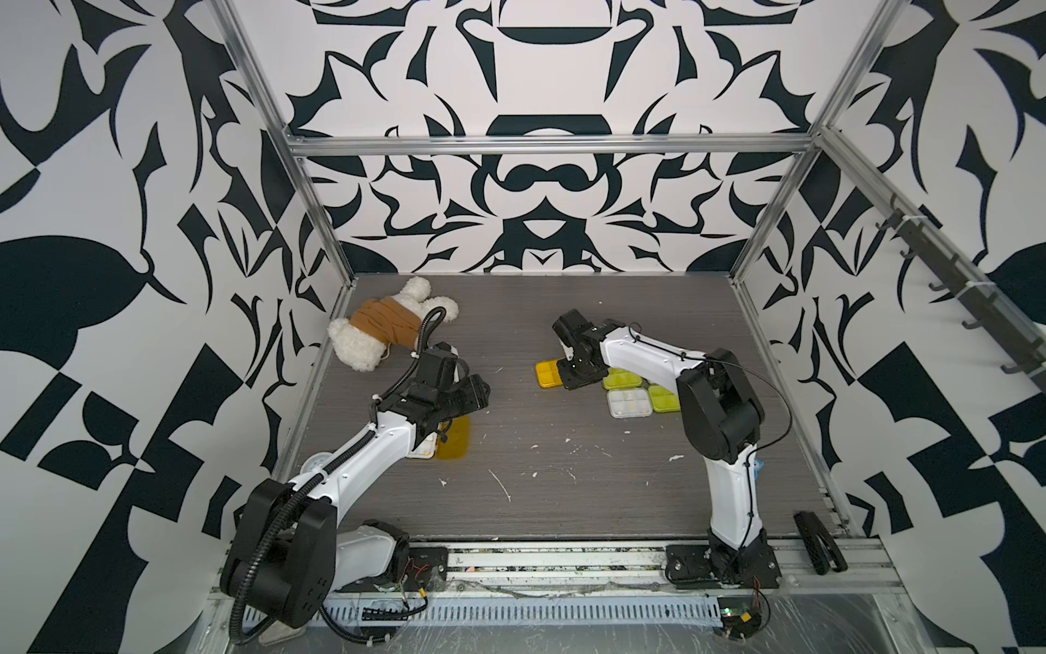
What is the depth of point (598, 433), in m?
0.925
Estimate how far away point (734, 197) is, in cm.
107.7
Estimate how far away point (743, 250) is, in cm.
121.2
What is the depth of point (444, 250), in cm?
120.6
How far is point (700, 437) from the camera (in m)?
0.534
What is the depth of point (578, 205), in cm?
110.1
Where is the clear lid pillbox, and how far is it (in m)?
(622, 404), 0.961 m
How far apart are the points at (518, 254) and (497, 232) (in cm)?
9.8
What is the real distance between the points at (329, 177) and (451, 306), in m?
0.434
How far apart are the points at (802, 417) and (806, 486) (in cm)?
19.4
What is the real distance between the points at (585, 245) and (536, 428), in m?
0.548
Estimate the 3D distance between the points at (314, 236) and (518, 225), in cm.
55.0
